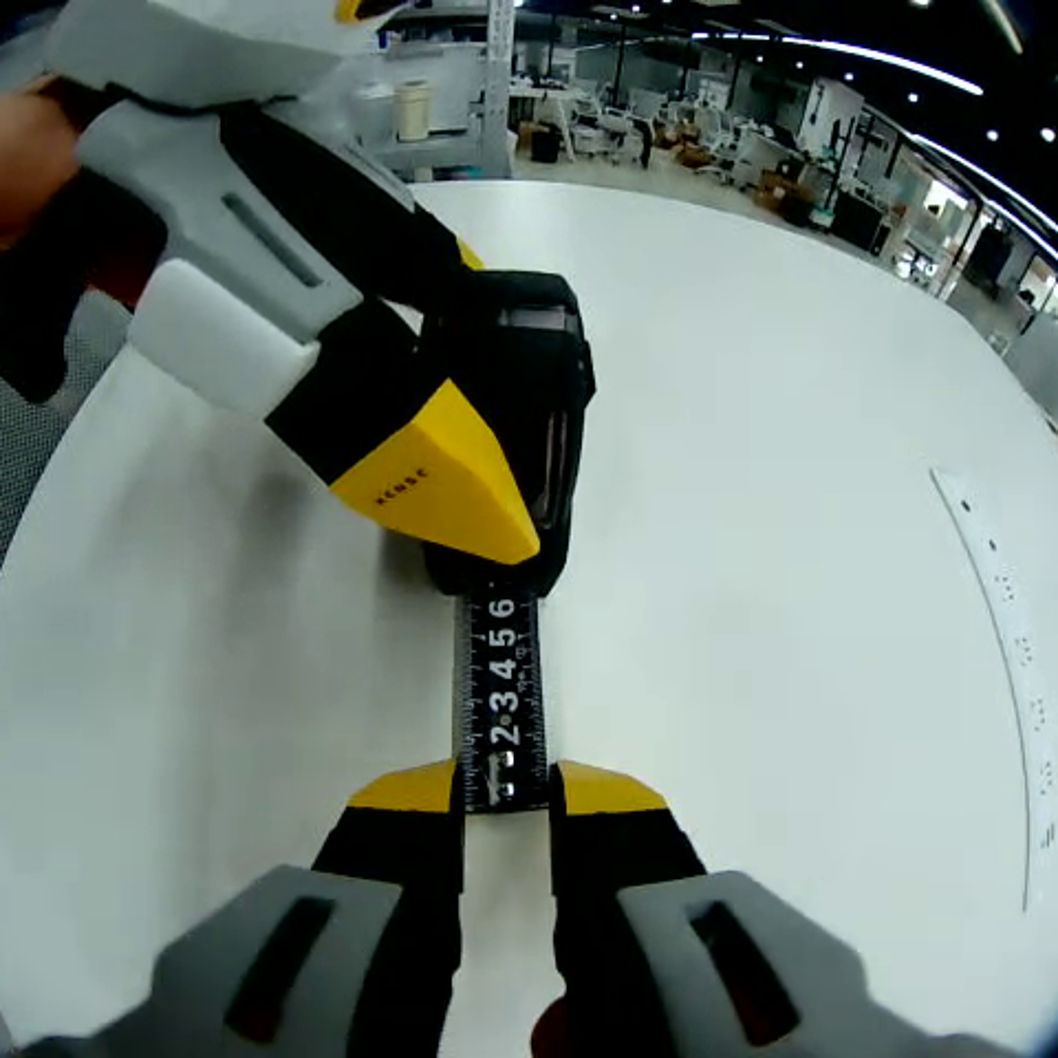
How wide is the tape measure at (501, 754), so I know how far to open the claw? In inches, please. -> I'd say 0.9 in.
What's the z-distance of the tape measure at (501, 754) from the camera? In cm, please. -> Approximately 11.3 cm.
